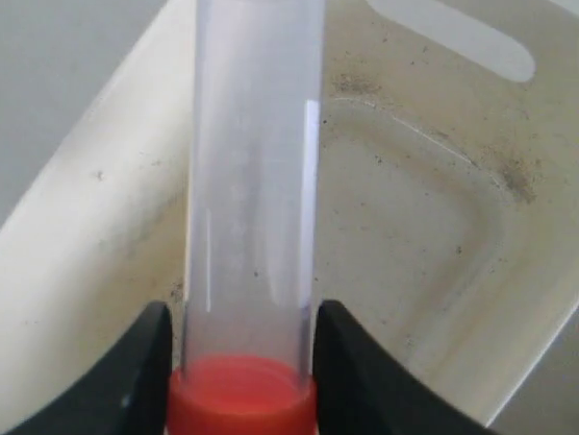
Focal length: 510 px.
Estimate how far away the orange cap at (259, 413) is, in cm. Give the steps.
Physical size ≈ 3.0 cm
Edge pixels: (168, 413), (316, 413)
Size in pixels = 316 - 168 = 148 px
Depth = focal length * physical size / size in pixels = 510 * 3.0 / 148 = 10.3 cm
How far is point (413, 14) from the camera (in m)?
0.228
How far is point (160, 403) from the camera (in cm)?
10.5
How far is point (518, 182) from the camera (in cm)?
27.1
